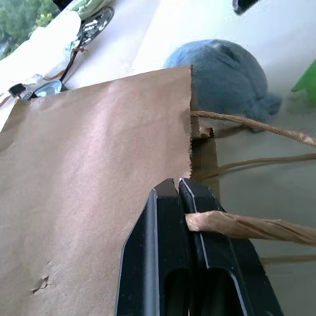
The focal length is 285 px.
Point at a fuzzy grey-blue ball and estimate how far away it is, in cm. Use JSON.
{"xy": [230, 76], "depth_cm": 20.4}
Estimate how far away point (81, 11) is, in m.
0.616
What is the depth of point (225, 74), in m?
0.204
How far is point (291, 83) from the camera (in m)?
0.231
